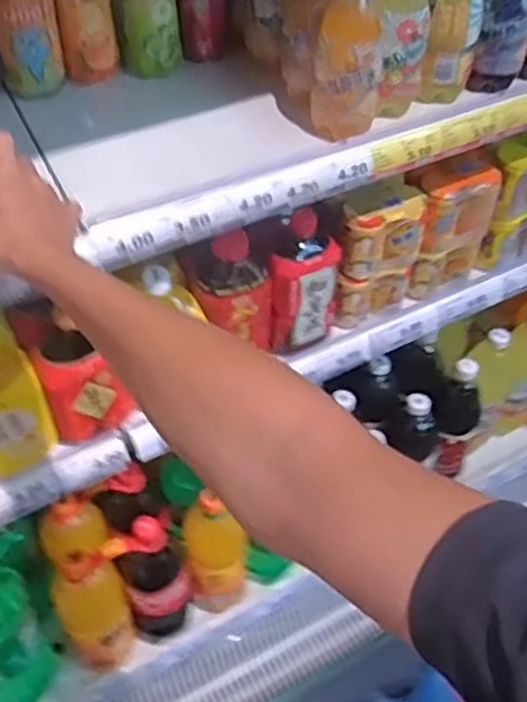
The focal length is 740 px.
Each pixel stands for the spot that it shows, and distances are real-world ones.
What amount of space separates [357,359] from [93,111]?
473 mm

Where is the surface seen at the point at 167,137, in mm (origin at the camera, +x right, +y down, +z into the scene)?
(-99, -220, 744)

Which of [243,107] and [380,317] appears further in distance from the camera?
[380,317]

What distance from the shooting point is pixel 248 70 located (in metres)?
0.81

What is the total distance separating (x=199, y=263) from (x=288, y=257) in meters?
0.11

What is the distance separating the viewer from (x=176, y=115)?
771mm

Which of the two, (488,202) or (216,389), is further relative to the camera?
(488,202)

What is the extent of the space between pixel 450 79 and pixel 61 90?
416mm

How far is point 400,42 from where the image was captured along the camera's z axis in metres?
0.69

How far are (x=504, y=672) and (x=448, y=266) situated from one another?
79.0cm

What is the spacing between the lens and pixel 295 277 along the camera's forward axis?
873 mm

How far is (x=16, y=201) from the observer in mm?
543

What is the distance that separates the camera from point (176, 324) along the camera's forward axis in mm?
424

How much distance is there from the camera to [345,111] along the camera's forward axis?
27.57 inches

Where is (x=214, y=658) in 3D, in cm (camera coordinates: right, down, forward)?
(-7.3, 45.9, 115.5)

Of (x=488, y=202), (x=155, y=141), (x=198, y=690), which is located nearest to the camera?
(x=155, y=141)

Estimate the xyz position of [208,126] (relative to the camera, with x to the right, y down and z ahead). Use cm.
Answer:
(-5.8, -23.3, 75.0)

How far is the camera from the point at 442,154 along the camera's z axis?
0.80 meters

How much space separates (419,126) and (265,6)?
0.21 m

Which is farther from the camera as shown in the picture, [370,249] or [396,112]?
[370,249]

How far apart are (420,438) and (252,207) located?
1.912ft

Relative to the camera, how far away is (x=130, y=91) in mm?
784

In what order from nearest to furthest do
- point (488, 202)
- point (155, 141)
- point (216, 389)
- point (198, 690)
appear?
point (216, 389), point (155, 141), point (488, 202), point (198, 690)
